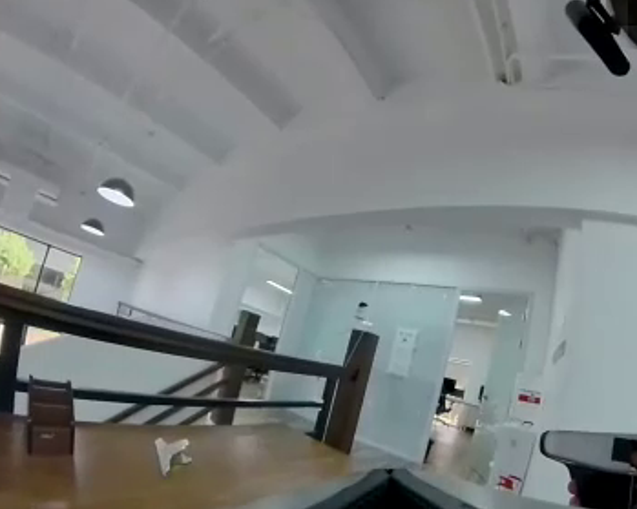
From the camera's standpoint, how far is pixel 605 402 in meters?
0.730

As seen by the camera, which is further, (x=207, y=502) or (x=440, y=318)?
(x=440, y=318)

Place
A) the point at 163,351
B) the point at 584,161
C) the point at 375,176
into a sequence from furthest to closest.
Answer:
the point at 375,176 → the point at 584,161 → the point at 163,351

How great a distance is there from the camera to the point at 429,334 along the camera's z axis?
3362 mm

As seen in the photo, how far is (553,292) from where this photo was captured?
2.580 metres

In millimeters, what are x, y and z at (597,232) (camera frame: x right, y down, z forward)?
(1529, -245, 1102)

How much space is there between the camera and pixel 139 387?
2058 mm

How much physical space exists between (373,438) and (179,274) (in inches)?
162.58

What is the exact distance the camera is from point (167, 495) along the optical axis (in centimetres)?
40.9

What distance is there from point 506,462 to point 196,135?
565.5 centimetres

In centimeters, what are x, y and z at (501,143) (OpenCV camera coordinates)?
(120.1, -85.7, 168.1)

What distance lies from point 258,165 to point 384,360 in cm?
317.4

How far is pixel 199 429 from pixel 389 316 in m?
3.386

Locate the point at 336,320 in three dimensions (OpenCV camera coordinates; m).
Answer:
(0.279, 1.061, 4.430)

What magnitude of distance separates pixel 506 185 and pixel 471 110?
2.802 feet

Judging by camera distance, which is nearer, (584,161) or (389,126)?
(584,161)

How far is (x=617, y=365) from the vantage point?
0.764 m

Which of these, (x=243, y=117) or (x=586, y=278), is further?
(x=243, y=117)

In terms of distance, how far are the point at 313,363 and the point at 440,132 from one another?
1965 mm

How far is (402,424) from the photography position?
3.066 m

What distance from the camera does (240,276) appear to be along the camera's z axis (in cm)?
395.7

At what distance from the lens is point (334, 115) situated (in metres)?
3.134

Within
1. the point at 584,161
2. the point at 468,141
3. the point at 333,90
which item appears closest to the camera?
the point at 584,161
